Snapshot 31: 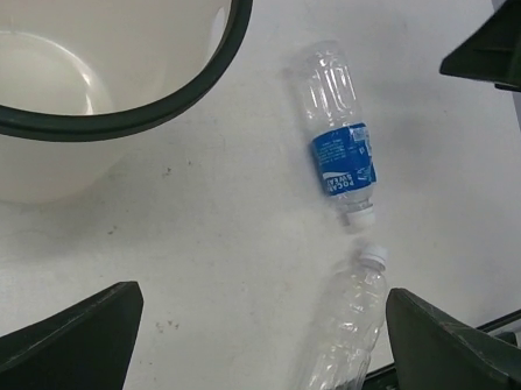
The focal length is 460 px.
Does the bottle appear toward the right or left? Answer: right
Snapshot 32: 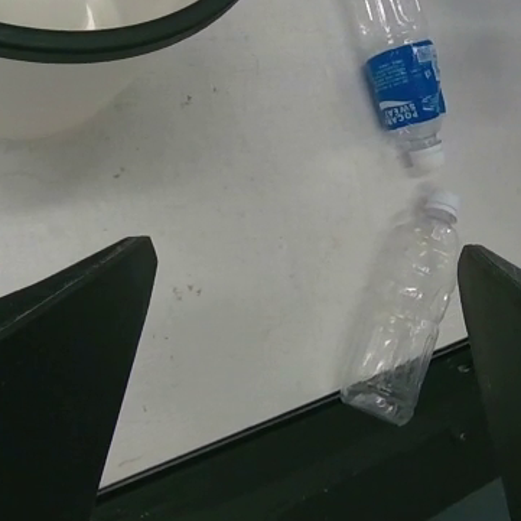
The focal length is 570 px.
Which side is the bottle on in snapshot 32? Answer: right
